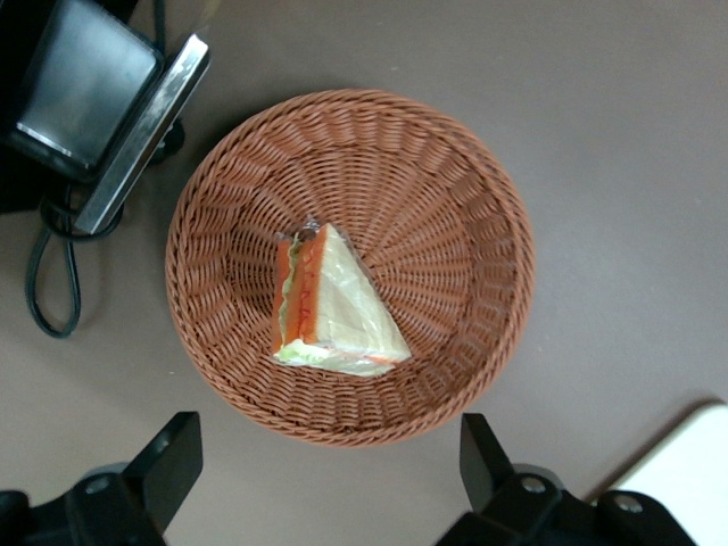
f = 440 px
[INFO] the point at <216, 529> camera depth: 18 inches.
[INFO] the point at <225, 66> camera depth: 14 inches.
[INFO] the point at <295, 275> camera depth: 13 inches.
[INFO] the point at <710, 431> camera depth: 18 inches.
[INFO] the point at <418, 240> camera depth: 15 inches.
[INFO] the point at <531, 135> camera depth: 15 inches.
